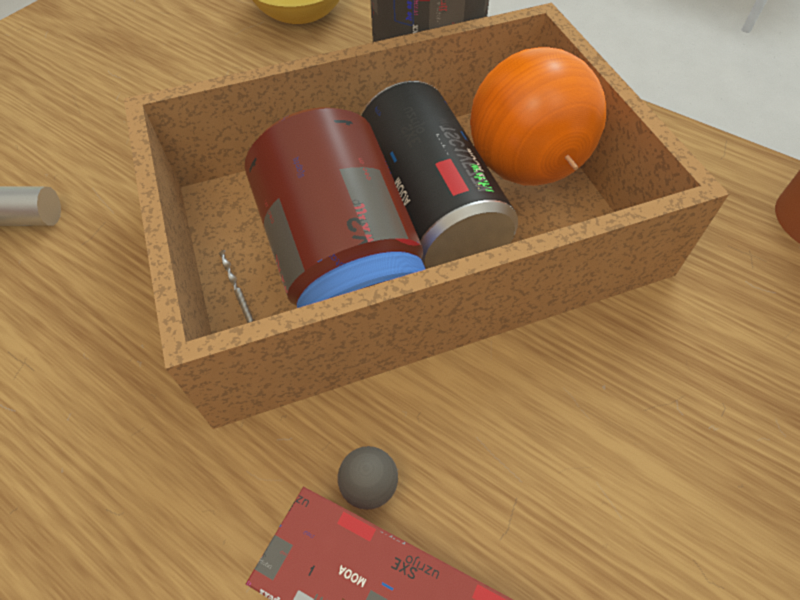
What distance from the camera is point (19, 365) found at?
0.344 m

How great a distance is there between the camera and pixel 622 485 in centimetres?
30.1

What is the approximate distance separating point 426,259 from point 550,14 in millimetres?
211

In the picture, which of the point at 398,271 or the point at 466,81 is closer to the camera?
the point at 398,271

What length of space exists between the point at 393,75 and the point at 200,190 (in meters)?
0.160

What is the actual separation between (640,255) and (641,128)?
0.259 feet

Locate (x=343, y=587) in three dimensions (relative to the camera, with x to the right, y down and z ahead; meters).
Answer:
(-0.023, 0.120, 0.240)

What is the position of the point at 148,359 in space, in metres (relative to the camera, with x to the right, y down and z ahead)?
(-0.150, 0.036, 0.345)

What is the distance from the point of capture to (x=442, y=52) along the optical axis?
0.404 metres

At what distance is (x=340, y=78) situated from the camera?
39.2cm

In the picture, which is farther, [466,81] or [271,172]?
[466,81]

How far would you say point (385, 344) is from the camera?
31.2cm

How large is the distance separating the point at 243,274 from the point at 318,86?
13.7 cm

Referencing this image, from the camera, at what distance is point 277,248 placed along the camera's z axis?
0.305 meters

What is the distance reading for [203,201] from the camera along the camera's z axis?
41.1 centimetres

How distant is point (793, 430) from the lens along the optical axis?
31.6cm

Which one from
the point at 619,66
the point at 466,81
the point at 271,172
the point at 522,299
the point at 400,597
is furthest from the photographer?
the point at 619,66
